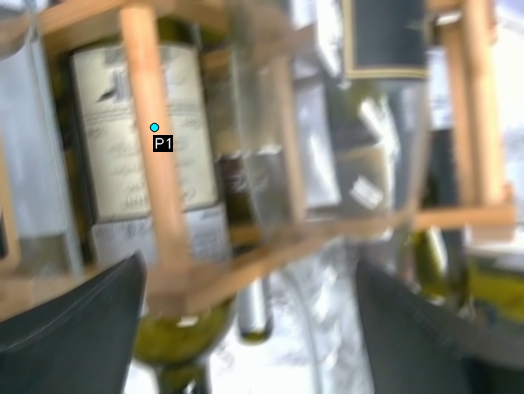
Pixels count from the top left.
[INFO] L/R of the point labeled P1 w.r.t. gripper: left
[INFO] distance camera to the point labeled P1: 6.3 inches
